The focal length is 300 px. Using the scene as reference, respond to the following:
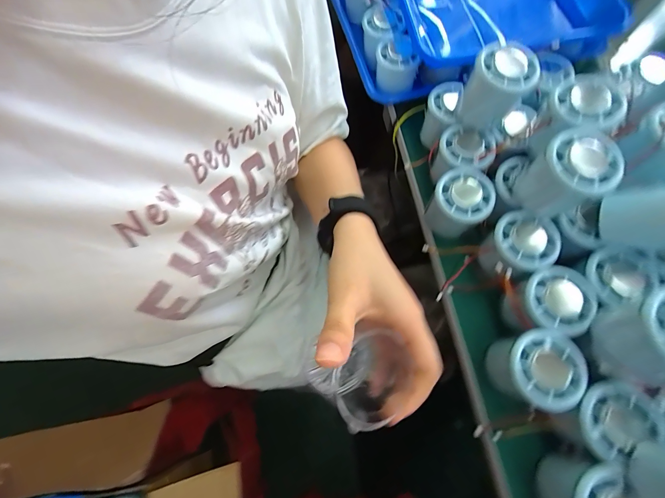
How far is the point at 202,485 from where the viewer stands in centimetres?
37.0

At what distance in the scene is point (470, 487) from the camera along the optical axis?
2.418 feet

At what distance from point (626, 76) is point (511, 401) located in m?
0.387

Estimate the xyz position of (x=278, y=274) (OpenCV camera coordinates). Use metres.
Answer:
(-0.069, 0.033, 0.384)

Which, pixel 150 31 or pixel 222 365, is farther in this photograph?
pixel 222 365

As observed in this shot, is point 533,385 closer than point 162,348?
Yes

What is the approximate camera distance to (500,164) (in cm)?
31.0

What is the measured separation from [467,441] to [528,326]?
698mm

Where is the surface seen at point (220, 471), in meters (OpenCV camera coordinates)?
(-0.145, 0.290, 0.388)

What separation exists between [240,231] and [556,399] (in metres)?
0.282

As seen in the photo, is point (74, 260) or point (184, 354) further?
point (184, 354)

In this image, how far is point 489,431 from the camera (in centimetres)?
27.5

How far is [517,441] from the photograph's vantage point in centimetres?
27.5

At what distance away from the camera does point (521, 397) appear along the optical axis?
267 mm

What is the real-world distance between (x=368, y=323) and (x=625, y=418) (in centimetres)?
21.4

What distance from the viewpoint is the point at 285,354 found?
0.376 meters

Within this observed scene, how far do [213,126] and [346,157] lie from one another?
179 millimetres

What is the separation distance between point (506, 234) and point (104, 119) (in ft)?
1.027

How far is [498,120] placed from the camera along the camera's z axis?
0.310 metres

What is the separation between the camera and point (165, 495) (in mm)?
343

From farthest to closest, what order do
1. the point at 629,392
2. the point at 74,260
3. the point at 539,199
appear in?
1. the point at 539,199
2. the point at 629,392
3. the point at 74,260

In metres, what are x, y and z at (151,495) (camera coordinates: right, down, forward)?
(-0.204, 0.279, 0.337)

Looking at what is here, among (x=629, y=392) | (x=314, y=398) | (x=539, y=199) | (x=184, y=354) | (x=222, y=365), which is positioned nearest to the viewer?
(x=629, y=392)
